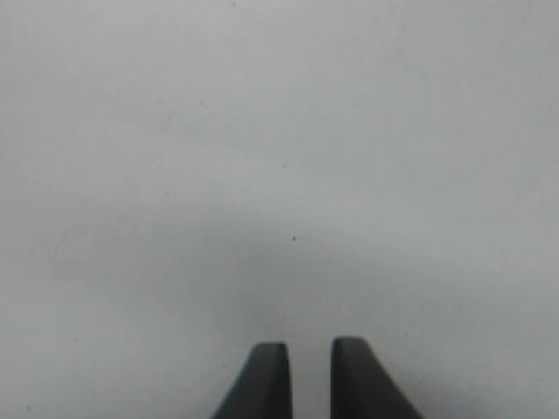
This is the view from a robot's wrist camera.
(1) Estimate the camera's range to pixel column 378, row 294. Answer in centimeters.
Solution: 22.9 centimeters
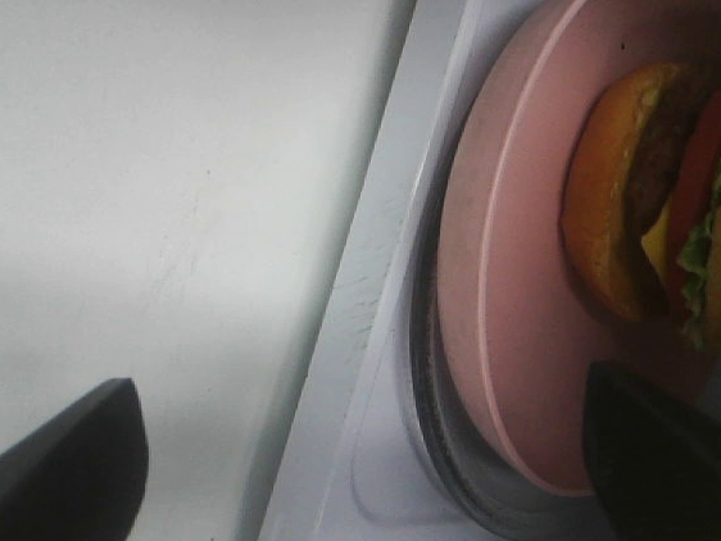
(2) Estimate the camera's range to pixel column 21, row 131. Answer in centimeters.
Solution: 18.2 centimeters
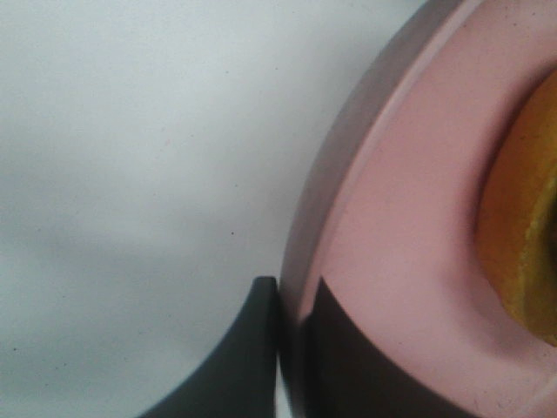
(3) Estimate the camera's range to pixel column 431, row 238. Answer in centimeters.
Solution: 13.4 centimeters
